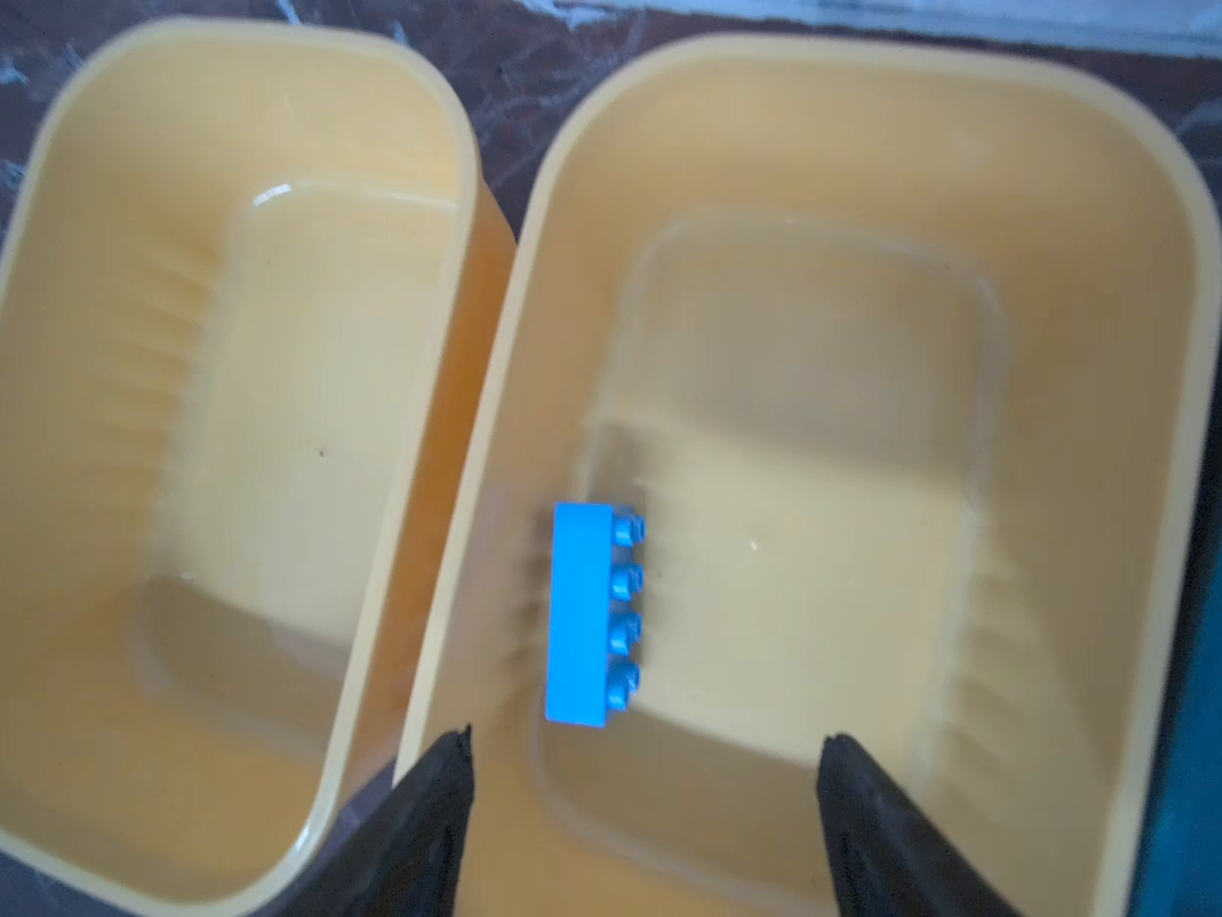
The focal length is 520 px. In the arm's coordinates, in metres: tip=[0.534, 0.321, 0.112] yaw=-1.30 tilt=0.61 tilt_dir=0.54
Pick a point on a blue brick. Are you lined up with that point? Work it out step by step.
Blue brick: pixel (583, 616)
Spot straight below the gripper: (680, 646)
Offset right in the picture ~ -0.026 m
Offset up in the picture ~ 0.015 m
Picture right, in the arm's axes = (cos(yaw), sin(yaw)) = (cos(-1.30), sin(-1.30)) = (0.267, -0.964)
Picture up, in the arm's axes = (-sin(yaw), cos(yaw)) = (0.964, 0.267)
Move = offset right * picture right + offset up * picture up = -0.026 * (0.267, -0.964) + 0.015 * (0.964, 0.267) = (0.008, 0.029) m
Target = tip + move = (0.534, 0.321) + (0.008, 0.029) = (0.542, 0.350) m
Distance to move = sqrt(0.008**2 + 0.029**2) = 0.030 m
Lined up (within 0.02 m)? 0.030 >= 0.02, so no
